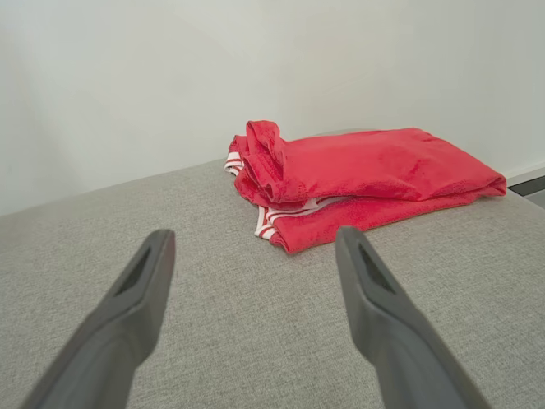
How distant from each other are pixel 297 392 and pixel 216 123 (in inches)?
19.77

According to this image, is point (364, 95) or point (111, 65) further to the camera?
point (364, 95)

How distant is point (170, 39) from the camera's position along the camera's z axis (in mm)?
573

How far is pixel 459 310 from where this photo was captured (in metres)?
0.228

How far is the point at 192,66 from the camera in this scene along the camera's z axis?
0.594 metres

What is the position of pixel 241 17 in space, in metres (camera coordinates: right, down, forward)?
(-0.044, -0.265, 0.587)

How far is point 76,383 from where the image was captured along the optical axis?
6.5 cm

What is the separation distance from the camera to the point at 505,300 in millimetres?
231

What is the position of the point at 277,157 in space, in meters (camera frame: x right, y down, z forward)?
(0.004, -0.037, 0.316)

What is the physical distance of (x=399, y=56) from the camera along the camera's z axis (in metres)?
0.679

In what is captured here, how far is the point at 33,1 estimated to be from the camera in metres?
0.512

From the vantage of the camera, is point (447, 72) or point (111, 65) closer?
point (111, 65)

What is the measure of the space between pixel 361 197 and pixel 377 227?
0.026 m

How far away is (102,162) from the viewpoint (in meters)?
0.610

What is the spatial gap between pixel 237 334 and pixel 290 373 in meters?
0.039

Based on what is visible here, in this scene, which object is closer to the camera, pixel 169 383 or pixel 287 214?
pixel 169 383

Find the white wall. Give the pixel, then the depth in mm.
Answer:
(236,26), 591 mm

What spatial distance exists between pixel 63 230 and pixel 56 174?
28.7cm
